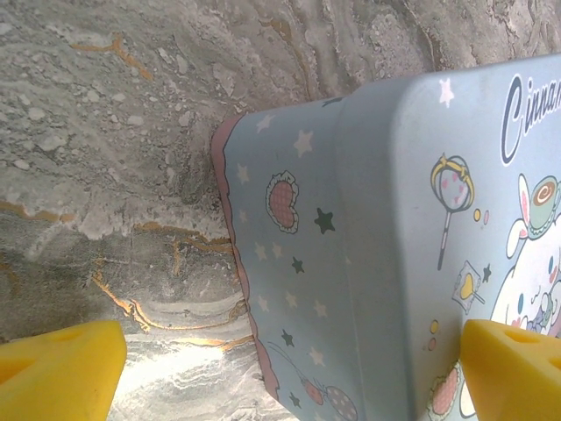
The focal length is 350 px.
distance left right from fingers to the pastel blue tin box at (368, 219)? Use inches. Right 0.6 in.
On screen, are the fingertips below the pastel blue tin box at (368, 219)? Yes.
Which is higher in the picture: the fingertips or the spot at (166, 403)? The fingertips.
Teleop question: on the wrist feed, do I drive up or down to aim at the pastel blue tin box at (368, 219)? Up.
